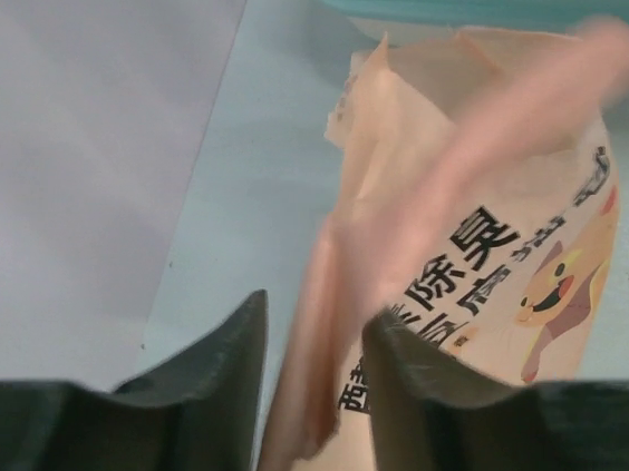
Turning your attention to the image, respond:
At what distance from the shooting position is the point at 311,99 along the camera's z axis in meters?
0.438

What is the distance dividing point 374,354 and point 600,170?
139mm

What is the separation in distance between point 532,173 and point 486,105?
0.126ft

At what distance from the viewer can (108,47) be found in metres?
0.366

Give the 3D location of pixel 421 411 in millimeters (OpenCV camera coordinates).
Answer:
(17, 28, 69)

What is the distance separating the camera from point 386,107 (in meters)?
0.138

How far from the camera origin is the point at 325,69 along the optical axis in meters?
0.437

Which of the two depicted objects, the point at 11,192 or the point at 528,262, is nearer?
the point at 528,262

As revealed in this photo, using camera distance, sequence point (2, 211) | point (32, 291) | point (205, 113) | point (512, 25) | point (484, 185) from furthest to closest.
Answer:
point (205, 113) > point (32, 291) > point (2, 211) > point (512, 25) > point (484, 185)

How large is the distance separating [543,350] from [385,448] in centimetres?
18.8

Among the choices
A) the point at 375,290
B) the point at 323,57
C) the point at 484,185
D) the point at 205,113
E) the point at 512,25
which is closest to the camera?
the point at 375,290

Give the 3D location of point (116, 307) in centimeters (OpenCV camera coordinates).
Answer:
(-19.6, 7.2, 43.2)

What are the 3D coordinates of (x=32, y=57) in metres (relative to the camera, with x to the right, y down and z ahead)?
(-0.205, -0.130, 0.316)

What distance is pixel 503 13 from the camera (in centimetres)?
28.6

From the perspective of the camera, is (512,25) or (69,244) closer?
(512,25)

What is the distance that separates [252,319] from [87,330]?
0.358 metres

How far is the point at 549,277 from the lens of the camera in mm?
215

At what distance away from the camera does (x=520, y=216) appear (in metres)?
0.171

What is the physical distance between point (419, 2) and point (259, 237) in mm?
249

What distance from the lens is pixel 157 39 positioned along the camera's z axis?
16.06 inches

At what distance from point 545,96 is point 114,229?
0.380 meters

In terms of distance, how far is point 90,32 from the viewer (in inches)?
13.79

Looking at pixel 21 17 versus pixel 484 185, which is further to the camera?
pixel 21 17
